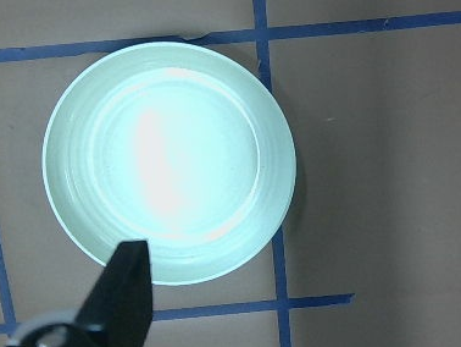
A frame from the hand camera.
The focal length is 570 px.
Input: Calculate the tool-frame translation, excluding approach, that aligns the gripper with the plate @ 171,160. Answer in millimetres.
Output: 107 mm left, 62 mm down.
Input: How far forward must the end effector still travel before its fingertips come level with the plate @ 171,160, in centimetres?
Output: Around 30.0 cm.
